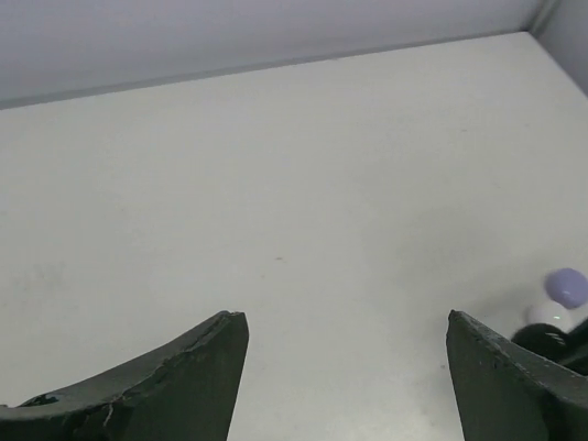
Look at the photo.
To reach the purple puck located at (567, 286), the hand has to go right.
The forward distance from the fingertips along the tool axis to the purple puck located at (567, 286) is twenty-three centimetres.
